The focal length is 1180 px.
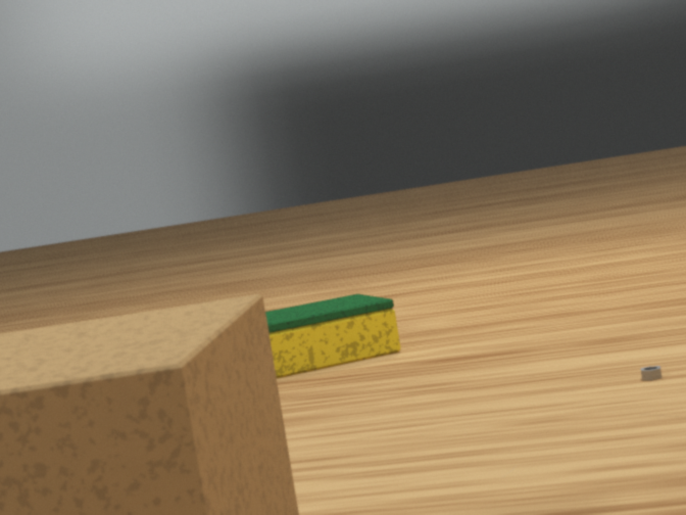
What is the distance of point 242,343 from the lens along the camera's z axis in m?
0.297

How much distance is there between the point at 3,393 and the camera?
0.754 feet

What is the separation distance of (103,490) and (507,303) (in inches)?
28.89

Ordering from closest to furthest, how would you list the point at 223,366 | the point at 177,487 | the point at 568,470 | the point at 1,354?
1. the point at 177,487
2. the point at 223,366
3. the point at 1,354
4. the point at 568,470

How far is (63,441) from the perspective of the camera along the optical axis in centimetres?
23.0

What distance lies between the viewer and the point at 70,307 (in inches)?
63.46

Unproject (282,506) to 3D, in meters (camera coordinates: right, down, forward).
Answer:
(-0.016, 0.067, 0.320)

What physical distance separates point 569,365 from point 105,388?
1.508 ft

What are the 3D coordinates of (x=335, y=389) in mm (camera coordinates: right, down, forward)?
(-4, 77, 693)

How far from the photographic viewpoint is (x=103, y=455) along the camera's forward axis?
0.753 feet

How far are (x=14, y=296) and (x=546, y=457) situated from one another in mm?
1676

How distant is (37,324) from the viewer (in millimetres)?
1431

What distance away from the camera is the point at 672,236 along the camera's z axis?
1.262m

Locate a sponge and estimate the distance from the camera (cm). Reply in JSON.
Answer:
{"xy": [332, 333], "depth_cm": 77.3}

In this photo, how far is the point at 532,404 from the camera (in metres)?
0.573

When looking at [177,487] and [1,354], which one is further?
[1,354]

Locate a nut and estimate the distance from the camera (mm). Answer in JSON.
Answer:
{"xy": [651, 373], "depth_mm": 581}
